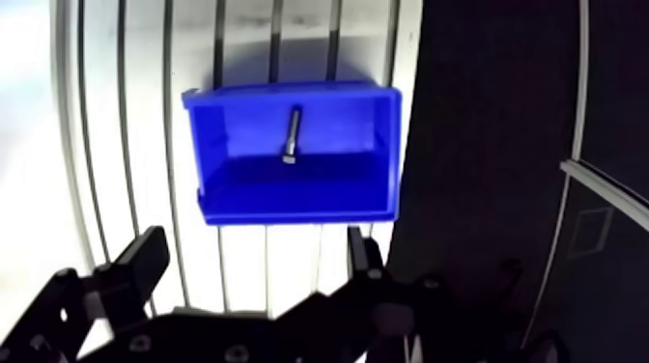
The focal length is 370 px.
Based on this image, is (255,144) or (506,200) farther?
(506,200)

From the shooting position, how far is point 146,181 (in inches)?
13.69

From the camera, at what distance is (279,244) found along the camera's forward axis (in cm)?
37.8

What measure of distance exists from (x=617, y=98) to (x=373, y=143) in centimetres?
140.1

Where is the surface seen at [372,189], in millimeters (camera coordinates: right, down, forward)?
(44, -2, 313)

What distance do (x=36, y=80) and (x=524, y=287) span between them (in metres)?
1.92

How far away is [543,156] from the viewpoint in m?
1.31

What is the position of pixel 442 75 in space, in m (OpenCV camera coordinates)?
(0.417, -0.396, 1.175)

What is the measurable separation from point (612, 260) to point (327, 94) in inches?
79.10

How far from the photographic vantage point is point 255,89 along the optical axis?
27.5cm

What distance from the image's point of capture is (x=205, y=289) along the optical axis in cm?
40.1

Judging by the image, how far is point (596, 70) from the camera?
112.2cm

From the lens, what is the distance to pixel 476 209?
4.535 ft

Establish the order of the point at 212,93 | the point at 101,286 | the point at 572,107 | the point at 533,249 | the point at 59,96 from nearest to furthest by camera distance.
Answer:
the point at 101,286, the point at 212,93, the point at 59,96, the point at 572,107, the point at 533,249

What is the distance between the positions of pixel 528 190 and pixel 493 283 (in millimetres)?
466

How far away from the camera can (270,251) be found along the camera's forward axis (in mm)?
383

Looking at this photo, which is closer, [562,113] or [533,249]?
[562,113]

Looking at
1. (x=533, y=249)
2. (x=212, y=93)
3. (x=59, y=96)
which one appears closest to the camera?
(x=212, y=93)

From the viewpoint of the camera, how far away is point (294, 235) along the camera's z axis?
1.222 ft

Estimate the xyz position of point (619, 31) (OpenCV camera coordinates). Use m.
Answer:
(1.150, -0.617, 0.976)

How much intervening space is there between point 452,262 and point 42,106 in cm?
149.5

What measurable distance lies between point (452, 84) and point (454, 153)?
0.829 feet

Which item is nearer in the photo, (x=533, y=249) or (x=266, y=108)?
(x=266, y=108)
